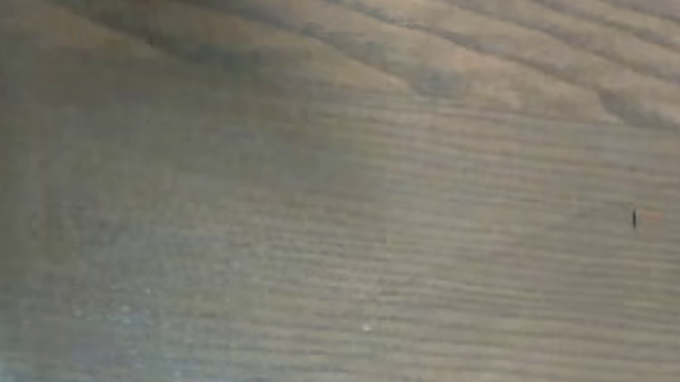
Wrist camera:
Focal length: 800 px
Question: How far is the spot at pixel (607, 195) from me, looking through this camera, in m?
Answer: About 0.316 meters

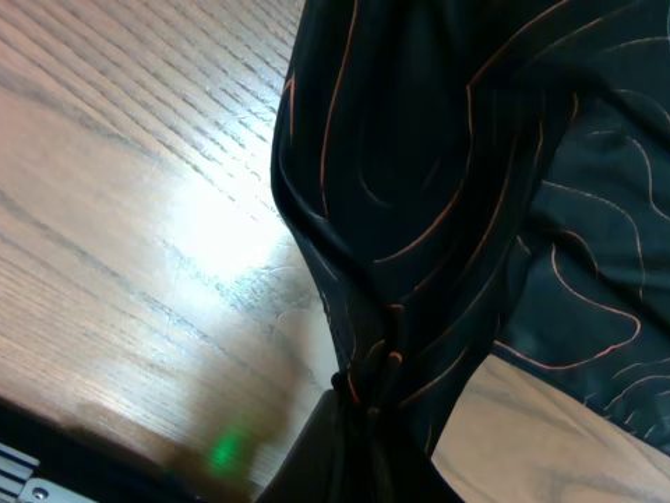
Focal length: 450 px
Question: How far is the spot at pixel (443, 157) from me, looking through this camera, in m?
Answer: About 0.170 meters

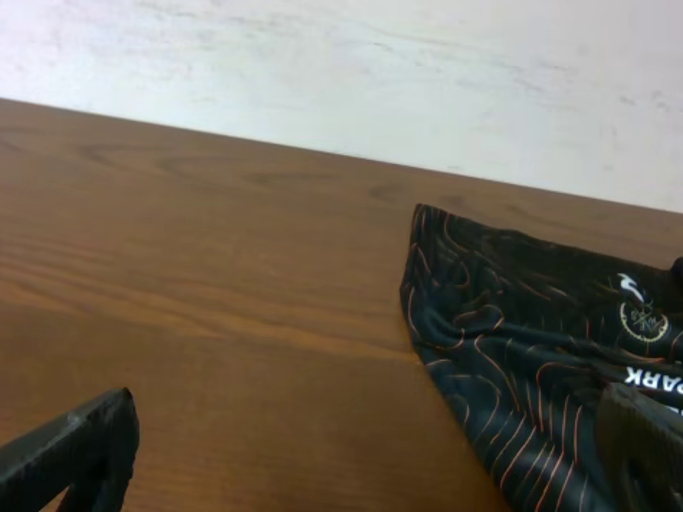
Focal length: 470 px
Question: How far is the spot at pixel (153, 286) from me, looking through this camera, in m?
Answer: About 0.364 meters

